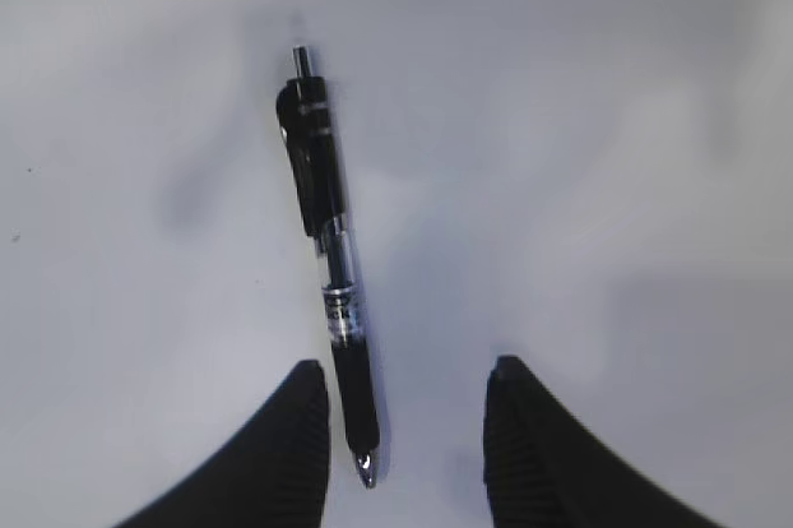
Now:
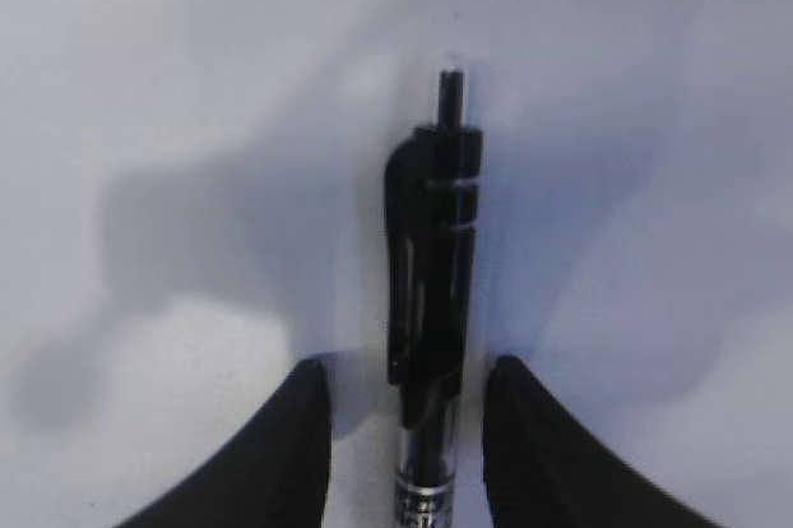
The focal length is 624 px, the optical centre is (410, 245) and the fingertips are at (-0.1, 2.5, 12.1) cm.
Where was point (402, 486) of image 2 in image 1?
[325, 294]
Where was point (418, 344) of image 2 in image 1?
[314, 203]
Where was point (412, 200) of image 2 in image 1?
[294, 123]
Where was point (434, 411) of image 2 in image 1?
[330, 241]
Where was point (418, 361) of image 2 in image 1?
[316, 212]
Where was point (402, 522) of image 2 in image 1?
[330, 317]
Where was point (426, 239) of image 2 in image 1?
[305, 142]
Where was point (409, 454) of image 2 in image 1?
[327, 272]
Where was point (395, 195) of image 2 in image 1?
[283, 121]
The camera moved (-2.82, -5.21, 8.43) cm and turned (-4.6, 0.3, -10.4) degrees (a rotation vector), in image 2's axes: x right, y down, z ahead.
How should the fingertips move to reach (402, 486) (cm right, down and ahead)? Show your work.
Same point in image 1: (325, 294)
Lens distortion: small
With the camera's turn undone = (325, 294) rotated by (4.6, -0.3, 10.4) degrees = (319, 228)
Shift in y = 228 - 486 = -258 px
Pixels from centre = 228 - 245 = -17 px
Depth = (focal length × move down - pixels from centre × move ahead) / shift = (624 × (-5.21) - (-17) × 8.43) / (-258) = (-3251.04 - (-143.31)) / (-258) = -3107.73 / (-258) = 12.0 cm
Right of the camera = (x - centre x) × depth / focal length = (402 - 410) × 12.0 / 624 = -0.2 cm
Down from the camera = (y - centre y) × depth / focal length = (486 - 245) × 12.0 / 624 = 4.6 cm
Offset = (right, down, depth) - fingertips = (-0.2, 4.6, 12.0) - (-0.1, 2.5, 12.1) = (-0.1, 2.1, -0.1) cm
If I closed now, would that point be between the fingertips? no
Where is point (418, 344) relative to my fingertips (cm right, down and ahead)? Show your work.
Same point in image 1: (314, 203)
Lens distortion: small
With the camera's turn undone = (314, 203) rotated by (4.6, -0.3, 10.4) degrees = (324, 135)
Shift in y = 135 - 344 = -209 px
Pixels from centre = 135 - 245 = -110 px
Depth = (focal length × move down - pixels from centre × move ahead) / shift = (624 × (-5.21) - (-110) × 8.43) / (-209) = (-3251.04 - (-927.3)) / (-209) = -2323.74 / (-209) = 11.1 cm
Right of the camera = (x - centre x) × depth / focal length = (418 - 410) × 11.1 / 624 = 0.1 cm
Down from the camera = (y - centre y) × depth / focal length = (344 - 245) × 11.1 / 624 = 1.8 cm
Offset = (right, down, depth) - fingertips = (0.1, 1.8, 11.1) - (-0.1, 2.5, 12.1) = (0.2, -0.7, -1.0) cm
If I closed now, would that point be between the fingertips? maybe
